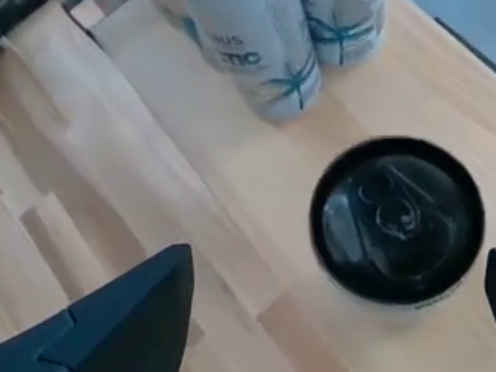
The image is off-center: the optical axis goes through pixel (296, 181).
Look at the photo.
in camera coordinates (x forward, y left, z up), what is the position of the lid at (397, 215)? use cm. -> 15.6, -2.8, -1.1
